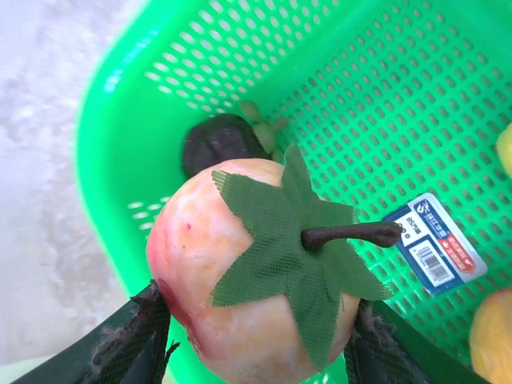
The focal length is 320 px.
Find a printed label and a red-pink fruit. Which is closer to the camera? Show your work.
Printed label: pixel (436, 244), depth ≈ 18.8 cm
Red-pink fruit: pixel (241, 273), depth ≈ 6.8 cm
Comparison: 6.8 < 18.8
Answer: red-pink fruit
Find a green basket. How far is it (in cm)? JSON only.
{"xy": [360, 105], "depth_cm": 20.7}
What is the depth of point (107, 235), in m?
0.168
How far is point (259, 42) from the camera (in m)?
0.186
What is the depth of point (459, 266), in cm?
18.3
